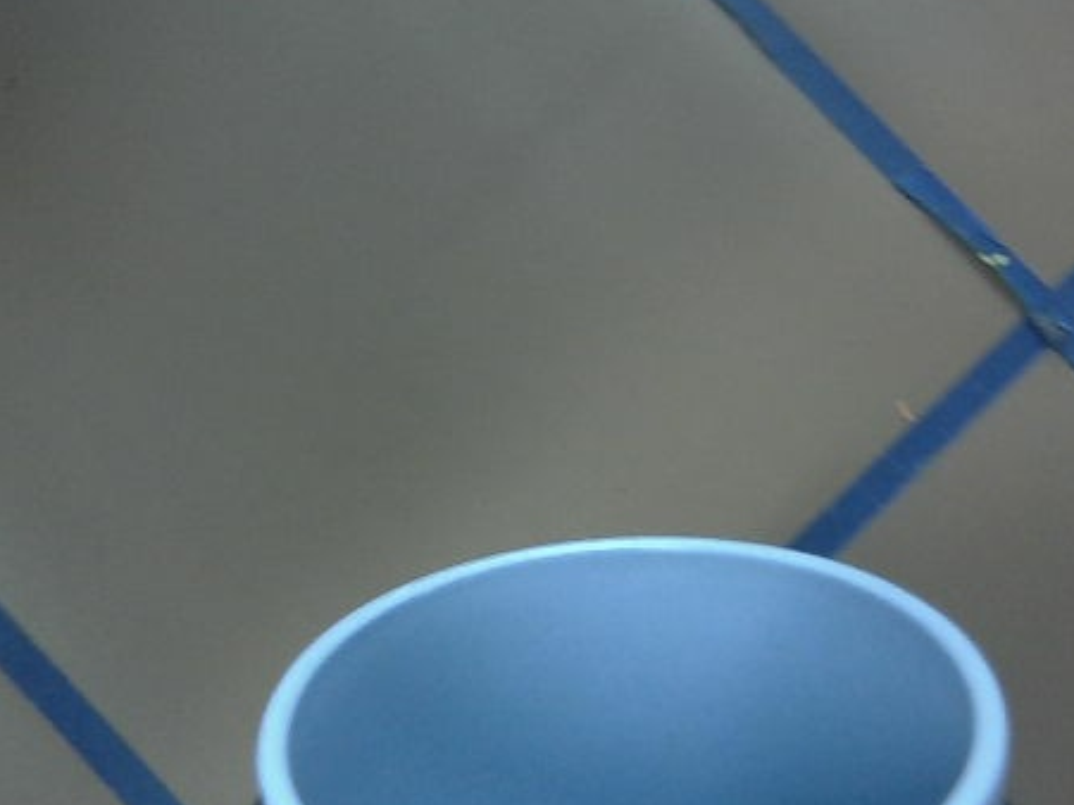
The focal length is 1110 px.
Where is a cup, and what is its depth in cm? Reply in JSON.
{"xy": [641, 749], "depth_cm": 15.9}
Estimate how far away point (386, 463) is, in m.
0.266
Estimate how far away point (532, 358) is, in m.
0.270
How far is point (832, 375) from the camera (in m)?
0.273
